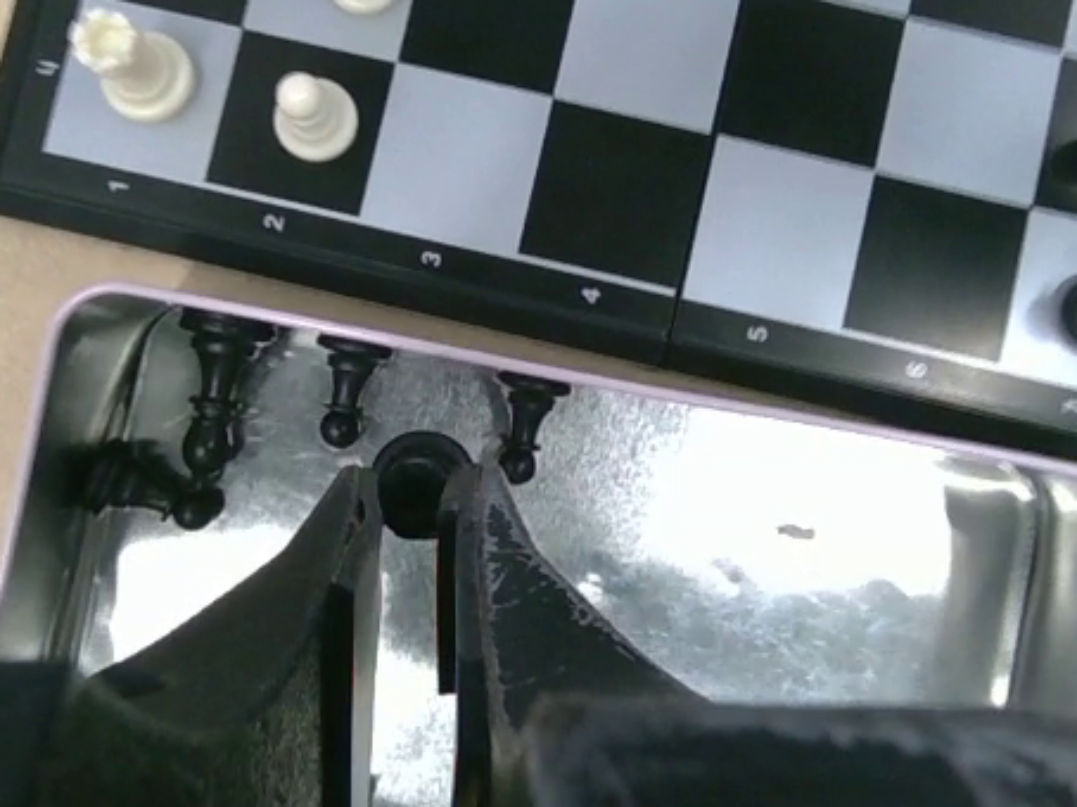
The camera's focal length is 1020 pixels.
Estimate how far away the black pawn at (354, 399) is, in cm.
21.0
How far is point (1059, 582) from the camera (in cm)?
20.0
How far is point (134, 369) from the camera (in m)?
0.209
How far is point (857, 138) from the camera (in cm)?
19.9
